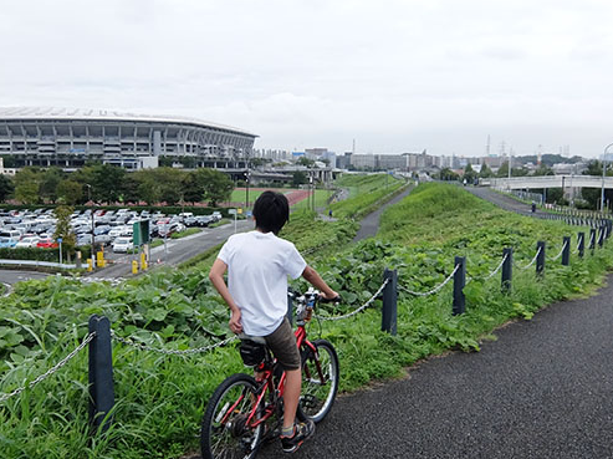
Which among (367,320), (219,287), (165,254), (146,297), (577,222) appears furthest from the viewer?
(165,254)

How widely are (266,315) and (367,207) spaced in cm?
4284

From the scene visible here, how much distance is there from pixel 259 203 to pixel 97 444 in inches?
62.6

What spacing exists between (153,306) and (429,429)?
2559 mm

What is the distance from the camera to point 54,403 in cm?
313

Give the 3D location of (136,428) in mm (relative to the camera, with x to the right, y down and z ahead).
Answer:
(-978, 1143, 3125)

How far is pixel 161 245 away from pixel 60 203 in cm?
3182

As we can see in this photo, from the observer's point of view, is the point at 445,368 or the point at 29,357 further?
the point at 445,368

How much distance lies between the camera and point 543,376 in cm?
491

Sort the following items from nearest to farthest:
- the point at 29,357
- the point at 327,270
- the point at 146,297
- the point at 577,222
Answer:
the point at 29,357
the point at 146,297
the point at 327,270
the point at 577,222

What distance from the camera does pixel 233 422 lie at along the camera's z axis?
2.90 meters

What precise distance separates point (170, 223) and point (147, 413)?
5476cm

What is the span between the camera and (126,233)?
155ft

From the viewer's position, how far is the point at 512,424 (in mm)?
3832

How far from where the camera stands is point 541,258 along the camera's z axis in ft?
29.5

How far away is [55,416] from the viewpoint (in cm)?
309

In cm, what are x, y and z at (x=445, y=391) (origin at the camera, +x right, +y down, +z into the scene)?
(110, 128, 441)

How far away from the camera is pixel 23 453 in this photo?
9.02ft

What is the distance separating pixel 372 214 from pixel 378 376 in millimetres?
38701

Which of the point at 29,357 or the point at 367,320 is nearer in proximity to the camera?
the point at 29,357

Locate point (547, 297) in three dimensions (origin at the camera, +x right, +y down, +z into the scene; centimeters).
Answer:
(338, 97, 790)

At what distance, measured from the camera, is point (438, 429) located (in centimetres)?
369
